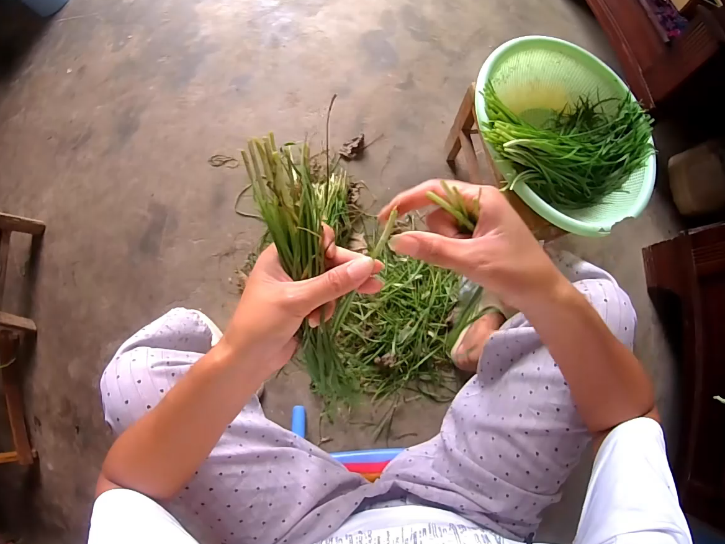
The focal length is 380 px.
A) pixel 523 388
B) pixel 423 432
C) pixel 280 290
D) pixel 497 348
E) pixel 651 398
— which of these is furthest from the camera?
pixel 423 432

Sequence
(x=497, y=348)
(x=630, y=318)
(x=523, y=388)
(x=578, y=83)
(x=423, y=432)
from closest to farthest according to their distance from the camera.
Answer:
1. (x=630, y=318)
2. (x=523, y=388)
3. (x=497, y=348)
4. (x=578, y=83)
5. (x=423, y=432)

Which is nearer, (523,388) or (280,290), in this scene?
(280,290)

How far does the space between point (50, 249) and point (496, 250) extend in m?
1.136

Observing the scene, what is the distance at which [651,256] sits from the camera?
2.731ft

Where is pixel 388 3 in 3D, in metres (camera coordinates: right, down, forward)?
(0.101, -0.775, 0.915)

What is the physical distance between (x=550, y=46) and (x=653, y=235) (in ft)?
2.377

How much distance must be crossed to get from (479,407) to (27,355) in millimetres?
1189

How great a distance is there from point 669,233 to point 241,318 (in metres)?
1.263

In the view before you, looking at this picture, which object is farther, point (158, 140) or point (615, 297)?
point (158, 140)

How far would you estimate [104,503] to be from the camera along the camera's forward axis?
0.815ft

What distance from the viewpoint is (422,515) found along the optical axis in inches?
15.39

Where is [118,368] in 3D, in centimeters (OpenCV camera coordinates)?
(-26.1, 11.2, 34.6)

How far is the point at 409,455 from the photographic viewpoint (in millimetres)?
519

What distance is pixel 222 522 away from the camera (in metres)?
0.359

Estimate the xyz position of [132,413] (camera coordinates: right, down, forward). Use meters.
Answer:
(-0.233, 0.154, 0.327)

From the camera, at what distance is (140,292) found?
0.805 meters

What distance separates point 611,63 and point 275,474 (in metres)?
1.368

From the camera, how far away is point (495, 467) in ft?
1.346

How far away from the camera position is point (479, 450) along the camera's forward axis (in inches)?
17.35

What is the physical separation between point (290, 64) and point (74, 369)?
101.7cm

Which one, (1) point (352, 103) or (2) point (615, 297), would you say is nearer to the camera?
(2) point (615, 297)

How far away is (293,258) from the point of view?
273 mm
